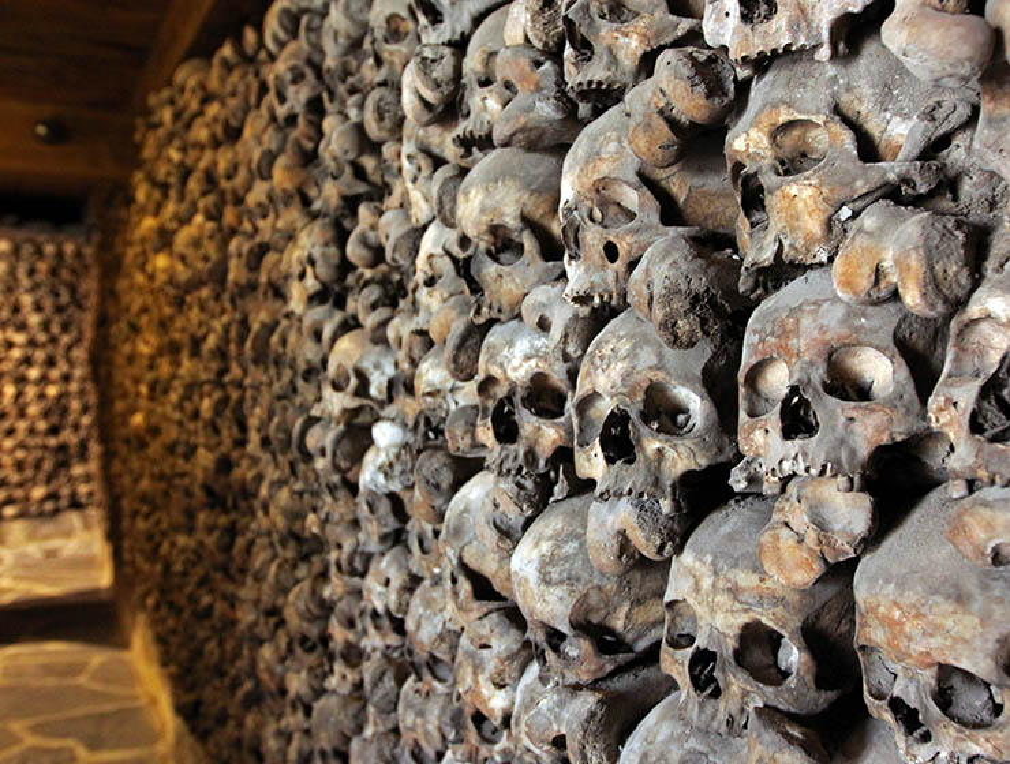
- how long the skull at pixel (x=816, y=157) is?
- 17.0 centimeters
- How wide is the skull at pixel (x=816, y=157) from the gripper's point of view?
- 11.9 centimeters
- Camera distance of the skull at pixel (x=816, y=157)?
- 93.6 centimeters
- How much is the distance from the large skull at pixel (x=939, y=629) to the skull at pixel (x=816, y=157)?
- 30.2 centimeters
